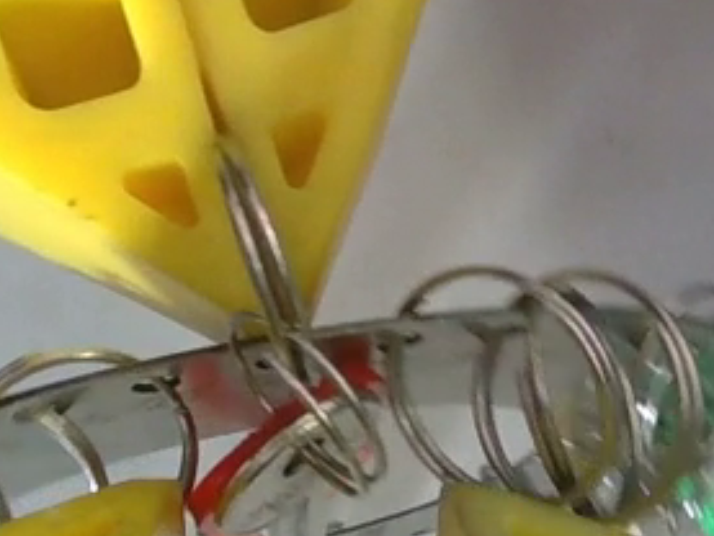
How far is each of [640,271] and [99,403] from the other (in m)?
0.260

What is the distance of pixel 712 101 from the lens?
375mm

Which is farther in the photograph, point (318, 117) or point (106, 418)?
point (106, 418)

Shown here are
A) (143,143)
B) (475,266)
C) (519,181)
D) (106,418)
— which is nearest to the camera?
(143,143)

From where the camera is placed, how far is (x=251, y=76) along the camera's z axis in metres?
0.083

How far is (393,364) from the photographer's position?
10.0 cm

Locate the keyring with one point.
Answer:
(514, 349)

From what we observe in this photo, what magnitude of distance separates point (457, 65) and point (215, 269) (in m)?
0.300

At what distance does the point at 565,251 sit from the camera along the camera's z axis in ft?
1.102

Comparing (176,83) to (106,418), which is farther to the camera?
(106,418)

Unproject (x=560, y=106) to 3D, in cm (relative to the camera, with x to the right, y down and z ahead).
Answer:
(7.3, -5.9, 36.7)

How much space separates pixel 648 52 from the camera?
38.4 centimetres

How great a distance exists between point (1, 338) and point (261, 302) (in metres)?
0.237

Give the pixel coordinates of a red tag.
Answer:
(241, 465)

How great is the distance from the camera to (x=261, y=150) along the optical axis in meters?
0.085

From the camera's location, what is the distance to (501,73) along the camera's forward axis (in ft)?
1.220

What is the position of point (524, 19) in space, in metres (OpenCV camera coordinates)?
(0.064, -0.096, 0.386)

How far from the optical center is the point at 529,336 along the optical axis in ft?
0.340

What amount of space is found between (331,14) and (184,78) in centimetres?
1.8
